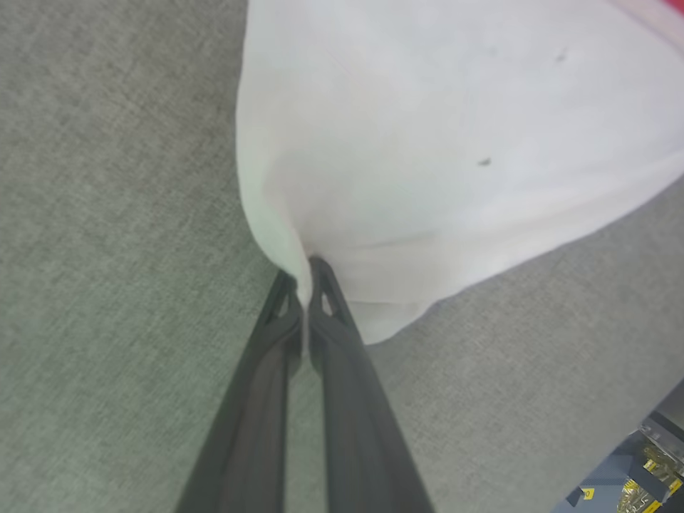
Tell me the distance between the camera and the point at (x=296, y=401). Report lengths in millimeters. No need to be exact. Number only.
109

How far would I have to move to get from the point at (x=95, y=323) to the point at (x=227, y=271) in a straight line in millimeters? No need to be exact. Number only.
40

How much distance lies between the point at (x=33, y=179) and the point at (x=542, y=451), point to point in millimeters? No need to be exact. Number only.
193

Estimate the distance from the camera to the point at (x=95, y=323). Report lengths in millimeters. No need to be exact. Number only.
92

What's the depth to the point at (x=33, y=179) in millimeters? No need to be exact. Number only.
80

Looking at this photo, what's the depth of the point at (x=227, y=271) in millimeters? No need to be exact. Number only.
94

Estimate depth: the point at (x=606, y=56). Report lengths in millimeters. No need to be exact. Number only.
92

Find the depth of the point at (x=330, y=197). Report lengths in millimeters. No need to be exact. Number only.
92

